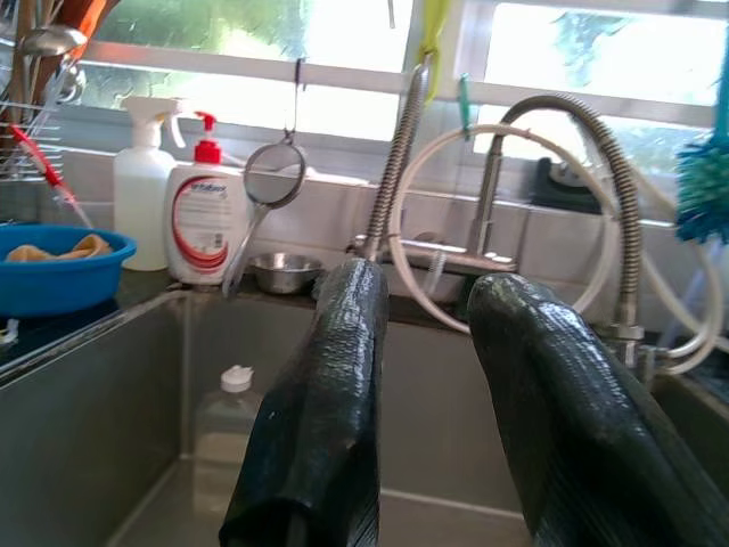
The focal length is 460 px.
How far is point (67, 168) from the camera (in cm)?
57.0
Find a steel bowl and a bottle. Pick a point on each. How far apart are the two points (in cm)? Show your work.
Steel bowl: at (281, 272), depth ≈ 50.4 cm
Bottle: at (226, 413), depth ≈ 46.3 cm
Difference in the image plane ≈ 14.9 cm
Depth difference = 50.4 − 46.3 = 4.1 cm
Distance = √(difference in the image plane² + depth difference²) = √(14.9² + 4.1²) = 15.5 cm
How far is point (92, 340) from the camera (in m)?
0.373
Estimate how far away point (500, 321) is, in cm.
8.5
